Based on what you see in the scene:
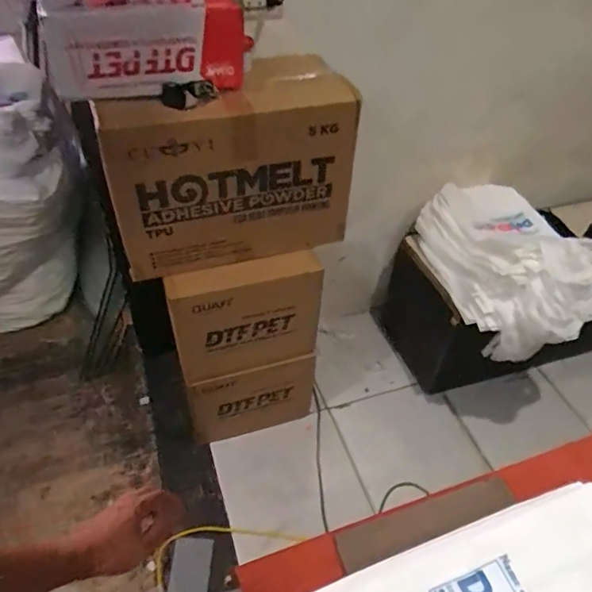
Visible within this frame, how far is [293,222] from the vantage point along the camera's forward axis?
1.165 m

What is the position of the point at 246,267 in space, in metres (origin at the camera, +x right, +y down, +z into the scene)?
(-0.121, -0.069, 1.201)

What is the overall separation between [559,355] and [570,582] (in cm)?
143.1

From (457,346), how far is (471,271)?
0.350m

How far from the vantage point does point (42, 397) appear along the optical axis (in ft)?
5.543

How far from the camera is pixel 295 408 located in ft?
5.183

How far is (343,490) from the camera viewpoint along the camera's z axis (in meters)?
1.493

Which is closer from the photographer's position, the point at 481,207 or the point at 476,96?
the point at 476,96

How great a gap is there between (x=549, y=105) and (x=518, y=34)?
29.0 centimetres

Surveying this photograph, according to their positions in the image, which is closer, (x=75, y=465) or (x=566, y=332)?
(x=566, y=332)

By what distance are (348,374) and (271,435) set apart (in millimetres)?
349

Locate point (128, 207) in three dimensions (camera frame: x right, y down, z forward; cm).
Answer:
(-33.8, -17.9, 99.5)

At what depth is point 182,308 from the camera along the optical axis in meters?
1.115

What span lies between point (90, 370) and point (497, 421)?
1404 mm

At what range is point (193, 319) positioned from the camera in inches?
45.27

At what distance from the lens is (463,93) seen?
4.778 ft

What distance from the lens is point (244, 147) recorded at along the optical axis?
980 millimetres

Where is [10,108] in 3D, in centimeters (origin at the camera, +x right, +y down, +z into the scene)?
(-84.1, -55.3, 145.2)

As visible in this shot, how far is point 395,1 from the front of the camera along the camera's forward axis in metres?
1.252

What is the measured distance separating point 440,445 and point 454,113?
1.051 m

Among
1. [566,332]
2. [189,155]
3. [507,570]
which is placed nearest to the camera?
[507,570]

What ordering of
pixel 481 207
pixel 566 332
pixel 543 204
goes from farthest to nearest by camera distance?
1. pixel 543 204
2. pixel 481 207
3. pixel 566 332
